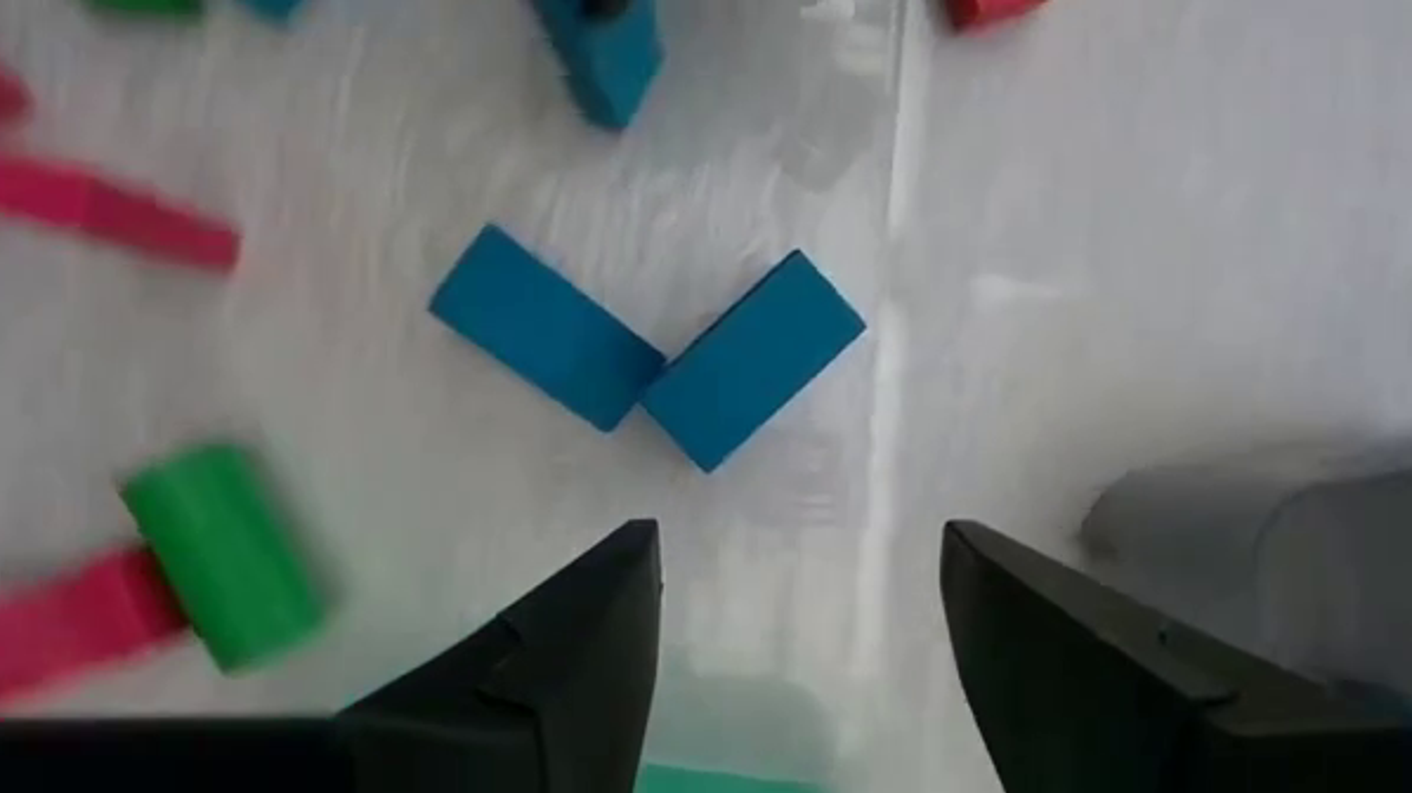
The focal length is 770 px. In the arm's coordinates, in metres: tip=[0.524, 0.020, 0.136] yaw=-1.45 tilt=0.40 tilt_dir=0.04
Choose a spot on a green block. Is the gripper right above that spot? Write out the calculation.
Green block: pixel (199, 506)
Where the gripper would land: (739, 502)
Offset right in the image: about -0.149 m
Offset up in the image: about 0.000 m
Image right, in the arm's axes = (cos(yaw), sin(yaw)) = (cos(-1.45), sin(-1.45)) = (0.121, -0.993)
Image up, in the arm's axes = (-sin(yaw), cos(yaw)) = (0.993, 0.121)
Move = offset right * image right + offset up * image up = -0.149 * (0.121, -0.993) + 0.000 * (0.993, 0.121) = (-0.018, 0.148) m
Goal = tip + move = (0.524, 0.020) + (-0.018, 0.148) = (0.506, 0.168) m
Length of the move = sqrt((-0.018)^2 + 0.148^2) = 0.149 m
Lined up (within 0.02 m)? 0.149 >= 0.02, so no
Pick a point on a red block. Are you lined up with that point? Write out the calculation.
Red block: pixel (74, 624)
Where the gripper would land: (739, 502)
Offset right in the image: about -0.191 m
Offset up in the image: about -0.034 m
Image right, in the arm's axes = (cos(yaw), sin(yaw)) = (cos(-1.45), sin(-1.45)) = (0.121, -0.993)
Image up, in the arm's axes = (-sin(yaw), cos(yaw)) = (0.993, 0.121)
Move = offset right * image right + offset up * image up = -0.191 * (0.121, -0.993) + (-0.034) * (0.993, 0.121) = (-0.057, 0.186) m
Goal = tip + move = (0.524, 0.020) + (-0.057, 0.186) = (0.467, 0.206) m
Length of the move = sqrt((-0.057)^2 + 0.186^2) = 0.195 m
Lined up (within 0.02 m)? 0.195 >= 0.02, so no
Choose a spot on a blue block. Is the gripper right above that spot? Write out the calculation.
Blue block: pixel (511, 305)
Where the gripper would land: (739, 502)
Offset right in the image: about -0.067 m
Offset up in the image: about 0.057 m
Image right, in the arm's axes = (cos(yaw), sin(yaw)) = (cos(-1.45), sin(-1.45)) = (0.121, -0.993)
Image up, in the arm's axes = (-sin(yaw), cos(yaw)) = (0.993, 0.121)
Move = offset right * image right + offset up * image up = -0.067 * (0.121, -0.993) + 0.057 * (0.993, 0.121) = (0.048, 0.073) m
Goal = tip + move = (0.524, 0.020) + (0.048, 0.073) = (0.572, 0.093) m
Length of the move = sqrt(0.048^2 + 0.073^2) = 0.087 m
Lined up (within 0.02 m)? 0.087 >= 0.02, so no
